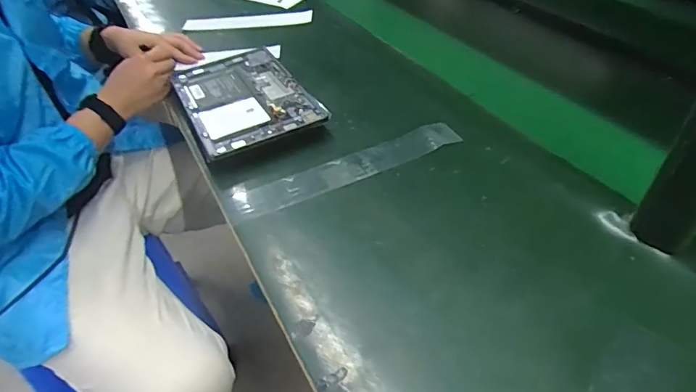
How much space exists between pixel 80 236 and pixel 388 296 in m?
0.519

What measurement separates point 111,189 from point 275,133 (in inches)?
14.11

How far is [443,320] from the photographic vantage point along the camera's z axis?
16.41 inches

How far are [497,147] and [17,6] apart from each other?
2.180 ft

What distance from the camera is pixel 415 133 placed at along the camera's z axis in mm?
608

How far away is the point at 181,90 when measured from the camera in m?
0.667

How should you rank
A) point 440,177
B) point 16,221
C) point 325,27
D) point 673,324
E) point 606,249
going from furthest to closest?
point 325,27 > point 16,221 > point 440,177 > point 606,249 > point 673,324

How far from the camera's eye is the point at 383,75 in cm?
72.8

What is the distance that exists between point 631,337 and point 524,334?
87 millimetres

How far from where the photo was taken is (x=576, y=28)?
84.5 centimetres

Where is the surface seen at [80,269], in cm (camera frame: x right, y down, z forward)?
(-38.4, 10.5, 64.9)

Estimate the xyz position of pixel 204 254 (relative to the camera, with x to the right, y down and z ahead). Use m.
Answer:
(-0.474, 0.192, 1.493)

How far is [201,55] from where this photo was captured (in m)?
0.821

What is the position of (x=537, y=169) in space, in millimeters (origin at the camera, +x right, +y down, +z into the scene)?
(225, -31, 537)

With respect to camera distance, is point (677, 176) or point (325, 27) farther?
point (325, 27)

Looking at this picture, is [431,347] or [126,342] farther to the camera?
[126,342]

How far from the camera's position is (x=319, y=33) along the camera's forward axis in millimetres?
864

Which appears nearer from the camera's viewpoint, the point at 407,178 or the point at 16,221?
the point at 407,178

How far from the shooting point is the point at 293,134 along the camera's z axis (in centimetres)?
60.2

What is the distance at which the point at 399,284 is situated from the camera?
0.442 meters

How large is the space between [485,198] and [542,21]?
0.527m

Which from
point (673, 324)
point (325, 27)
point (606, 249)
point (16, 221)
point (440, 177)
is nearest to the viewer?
point (673, 324)

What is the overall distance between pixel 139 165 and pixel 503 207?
63.1 cm
